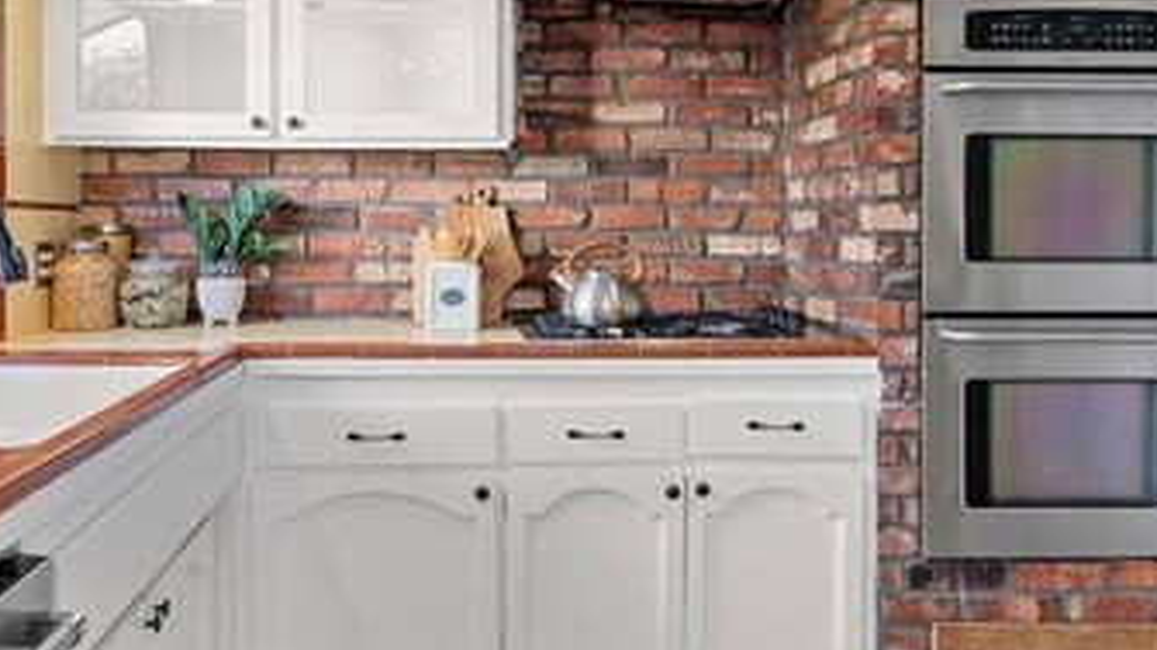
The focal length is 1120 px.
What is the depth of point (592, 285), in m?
2.61
